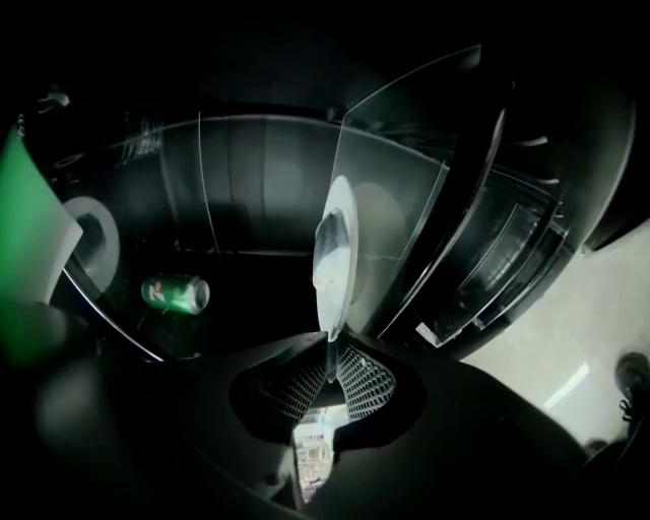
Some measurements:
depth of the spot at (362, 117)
16.7 centimeters

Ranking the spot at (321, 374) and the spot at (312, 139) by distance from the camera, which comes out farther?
The spot at (312, 139)

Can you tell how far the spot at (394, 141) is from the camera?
21.8 centimeters

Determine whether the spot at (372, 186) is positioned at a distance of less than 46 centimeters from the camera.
Yes

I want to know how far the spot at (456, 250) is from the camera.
36.8 centimeters

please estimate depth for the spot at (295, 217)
30.7 centimeters

